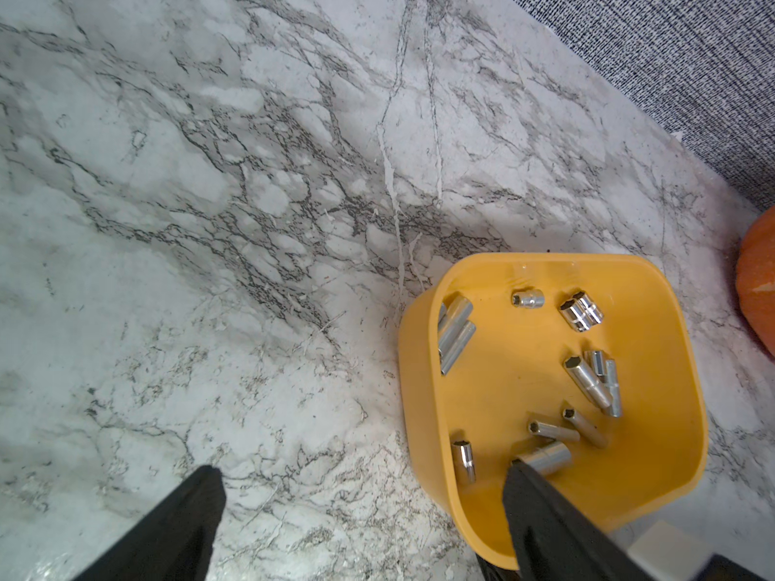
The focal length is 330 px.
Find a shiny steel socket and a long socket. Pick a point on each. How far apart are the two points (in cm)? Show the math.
Shiny steel socket: pixel (576, 367), depth ≈ 27.8 cm
Long socket: pixel (586, 428), depth ≈ 27.4 cm
Gap across the image ≈ 4.8 cm
Depth gap = 27.8 - 27.4 = 0.4 cm
Distance = sqrt(gap across the image^2 + depth gap^2) = sqrt(4.8^2 + 0.4^2) = 4.8 cm
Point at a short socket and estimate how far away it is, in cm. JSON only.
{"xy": [531, 298], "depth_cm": 27.0}
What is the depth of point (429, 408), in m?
0.17
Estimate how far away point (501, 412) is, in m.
0.26
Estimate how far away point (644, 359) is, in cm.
27.7
